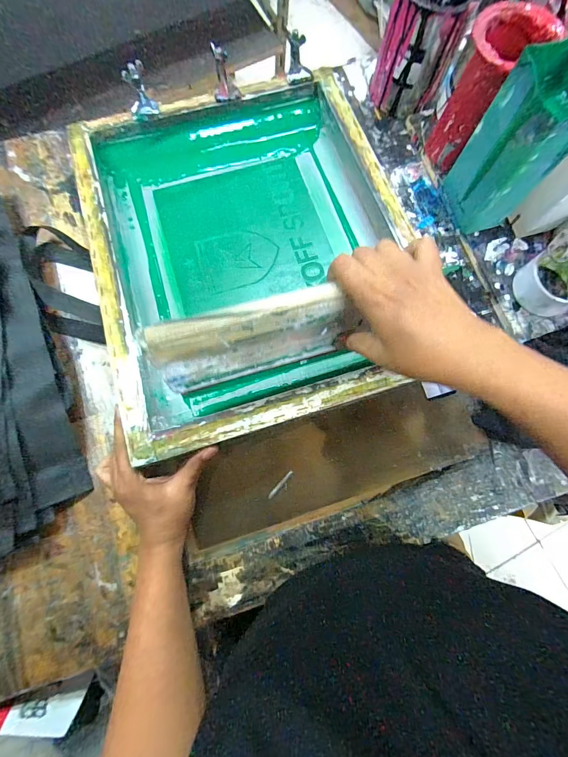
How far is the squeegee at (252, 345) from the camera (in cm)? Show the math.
Edges: (151, 365), (351, 307)
Real size: about 19.3 cm
Size in the image = sqrt((351 - 151)^2 + (365 - 307)^2) = 208 px
Focal length: about 340 px
Depth = focal length * real size / size in the image = 340 * 19.3 / 208 = 31.5 cm
